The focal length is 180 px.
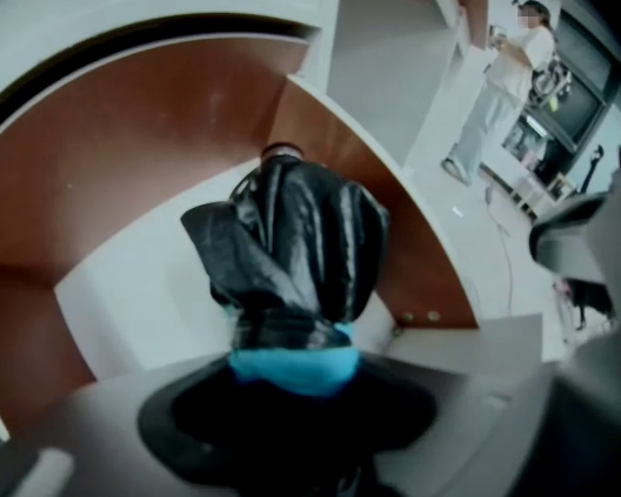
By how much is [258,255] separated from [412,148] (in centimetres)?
63.9

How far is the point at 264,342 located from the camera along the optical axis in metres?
0.064

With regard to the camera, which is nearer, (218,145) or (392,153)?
(218,145)

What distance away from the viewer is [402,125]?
470mm

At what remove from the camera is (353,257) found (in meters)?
0.086

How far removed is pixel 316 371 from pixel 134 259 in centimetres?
16.5

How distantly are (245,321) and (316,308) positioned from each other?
0.033 meters

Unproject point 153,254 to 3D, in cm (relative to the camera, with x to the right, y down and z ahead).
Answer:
(-13.3, 0.2, 11.7)

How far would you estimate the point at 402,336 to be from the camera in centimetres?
17.3

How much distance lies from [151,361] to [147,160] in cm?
15.5

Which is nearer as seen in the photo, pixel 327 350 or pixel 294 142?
pixel 327 350

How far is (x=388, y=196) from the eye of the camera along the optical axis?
5.03 inches

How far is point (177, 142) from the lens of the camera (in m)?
0.099

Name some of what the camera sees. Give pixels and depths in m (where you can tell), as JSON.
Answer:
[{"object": "person", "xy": [498, 75]}, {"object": "drawer floor", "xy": [145, 299], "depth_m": 0.103}, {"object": "umbrella", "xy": [292, 252], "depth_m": 0.080}]

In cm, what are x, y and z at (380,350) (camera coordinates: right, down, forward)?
(7.8, 10.8, 17.0)

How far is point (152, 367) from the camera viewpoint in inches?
3.43

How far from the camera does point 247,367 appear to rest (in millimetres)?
62

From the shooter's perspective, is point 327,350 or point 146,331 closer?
point 327,350
